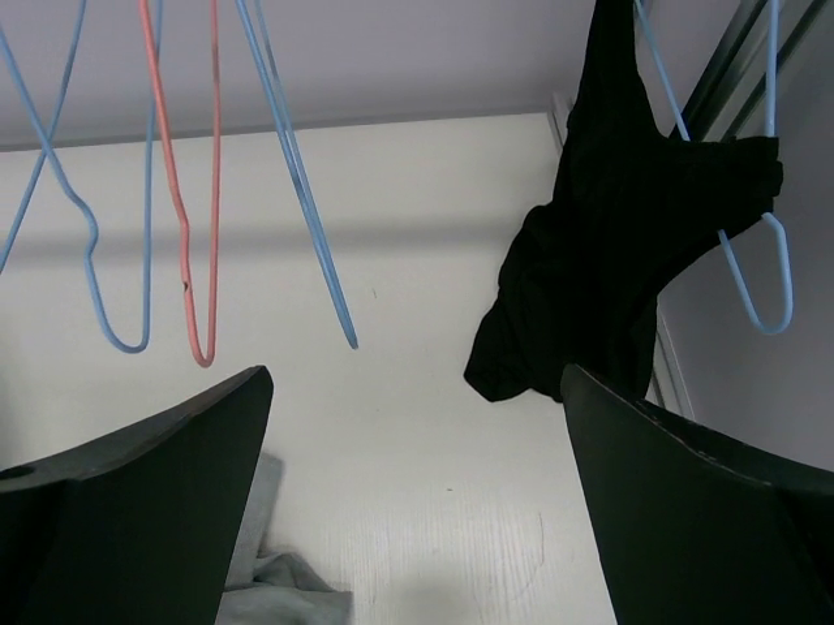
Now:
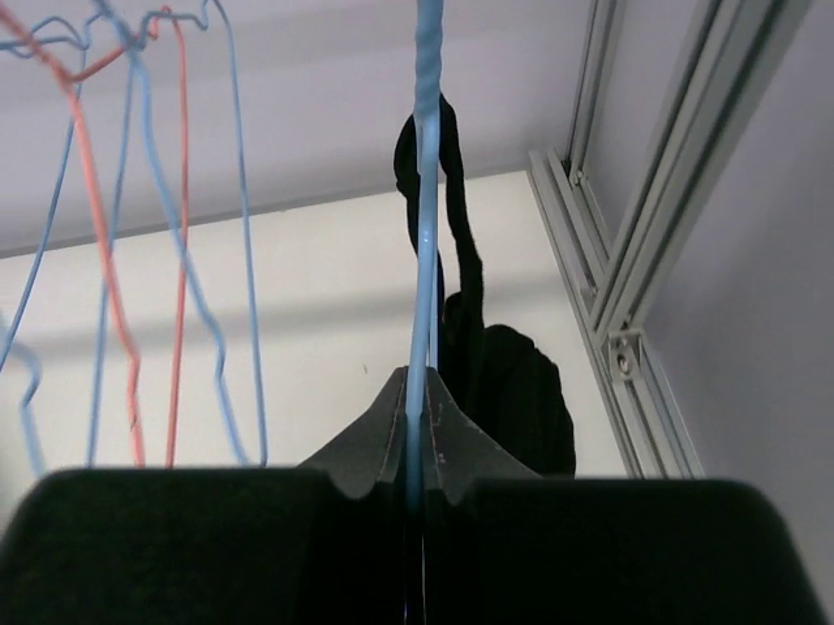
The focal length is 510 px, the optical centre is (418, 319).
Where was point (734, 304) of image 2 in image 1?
[754, 251]
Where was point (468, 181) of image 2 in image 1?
[486, 117]
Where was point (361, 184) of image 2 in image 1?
[376, 109]
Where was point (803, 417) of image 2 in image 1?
[811, 360]
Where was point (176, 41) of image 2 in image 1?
out of view
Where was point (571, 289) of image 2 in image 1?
hidden
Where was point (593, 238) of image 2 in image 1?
hidden
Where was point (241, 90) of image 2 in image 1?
out of view
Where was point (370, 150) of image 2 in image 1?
[390, 73]
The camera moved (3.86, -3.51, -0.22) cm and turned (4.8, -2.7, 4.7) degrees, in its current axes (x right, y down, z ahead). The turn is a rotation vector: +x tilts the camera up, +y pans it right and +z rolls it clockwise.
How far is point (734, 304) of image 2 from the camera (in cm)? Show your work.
Same point in image 1: (754, 251)
Lens distortion: small
Without the rotation = (754, 251) rotated by (-4.8, 2.7, -4.7) degrees = (781, 264)
Disparity in x = 781 - 734 = 47 px
Pixels from centre = 781 - 418 = 363 px
Depth = (focal length × move right - pixels from centre × move ahead) / disparity = (510 × 3.86 - 363 × (-0.22)) / 47 = (1968.6 - (-79.86)) / 47 = 2048.46 / 47 = 43.6 cm
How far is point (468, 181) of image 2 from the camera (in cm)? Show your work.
Same point in image 1: (486, 117)
Lens distortion: small
Without the rotation = (486, 117) rotated by (-4.8, 2.7, -4.7) degrees = (494, 158)
Disparity in x = 494 - 468 = 26 px
Pixels from centre = 494 - 418 = 76 px
Depth = (focal length × move right - pixels from centre × move ahead) / disparity = (510 × 3.86 - 76 × (-0.22)) / 26 = (1968.6 - (-16.72)) / 26 = 1985.32 / 26 = 76.4 cm
